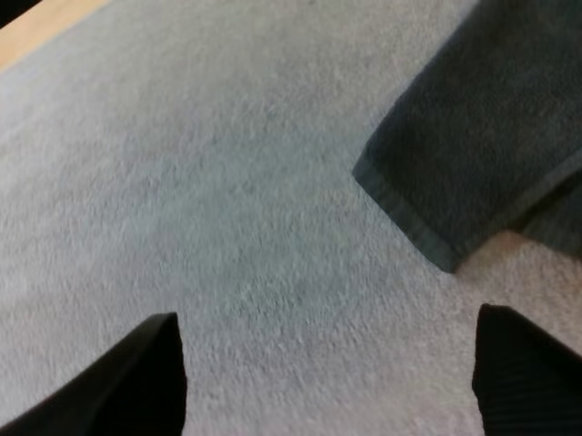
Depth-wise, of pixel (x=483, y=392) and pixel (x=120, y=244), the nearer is pixel (x=483, y=392).
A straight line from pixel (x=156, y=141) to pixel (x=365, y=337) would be 22.4 centimetres long.
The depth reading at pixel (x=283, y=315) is 31.9 centimetres.
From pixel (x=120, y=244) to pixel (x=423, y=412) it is 24.3 centimetres.
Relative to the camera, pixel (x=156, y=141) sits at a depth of 41.5 centimetres.
